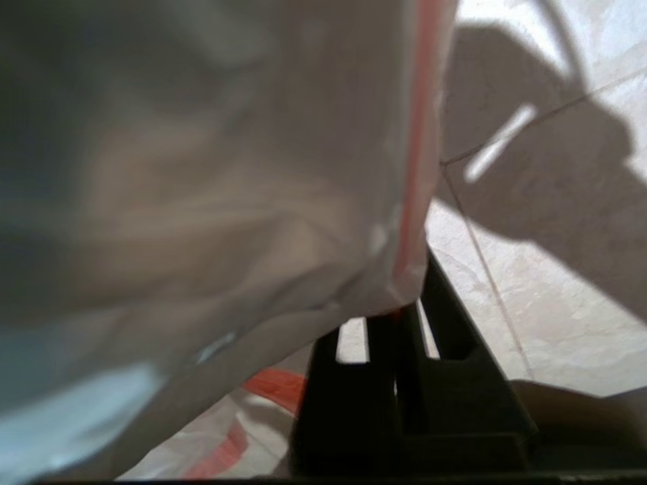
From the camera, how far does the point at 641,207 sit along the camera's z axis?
32.4 cm

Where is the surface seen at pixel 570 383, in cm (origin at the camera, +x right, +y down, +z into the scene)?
(26.1, 14.9, 44.1)

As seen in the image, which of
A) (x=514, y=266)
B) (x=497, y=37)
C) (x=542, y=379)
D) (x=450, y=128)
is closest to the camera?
(x=497, y=37)

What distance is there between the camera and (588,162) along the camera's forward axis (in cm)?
30.4

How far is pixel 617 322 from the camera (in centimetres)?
39.2

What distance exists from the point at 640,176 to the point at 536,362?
0.677 ft

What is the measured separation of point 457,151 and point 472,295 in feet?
0.449

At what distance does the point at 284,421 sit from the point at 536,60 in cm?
41.8

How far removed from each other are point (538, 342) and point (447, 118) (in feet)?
0.818

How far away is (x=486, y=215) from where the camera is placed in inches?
12.98

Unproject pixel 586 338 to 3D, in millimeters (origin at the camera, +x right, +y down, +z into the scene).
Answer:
(255, 93, 404)

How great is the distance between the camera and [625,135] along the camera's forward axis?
0.958 ft

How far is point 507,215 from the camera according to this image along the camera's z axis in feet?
1.080

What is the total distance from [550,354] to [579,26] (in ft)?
0.984

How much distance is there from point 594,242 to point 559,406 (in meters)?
0.222

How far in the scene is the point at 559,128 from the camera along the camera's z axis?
0.291 m

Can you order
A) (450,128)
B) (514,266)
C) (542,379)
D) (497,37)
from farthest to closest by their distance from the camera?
(542,379)
(514,266)
(450,128)
(497,37)

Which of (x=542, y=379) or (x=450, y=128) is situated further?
(x=542, y=379)

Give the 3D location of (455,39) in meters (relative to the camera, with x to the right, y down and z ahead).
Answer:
(0.082, -0.125, 0.263)

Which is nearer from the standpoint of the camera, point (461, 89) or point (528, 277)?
point (461, 89)

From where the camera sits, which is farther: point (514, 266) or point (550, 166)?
point (514, 266)

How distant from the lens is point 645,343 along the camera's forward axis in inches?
16.02

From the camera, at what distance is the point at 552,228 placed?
1.099 ft
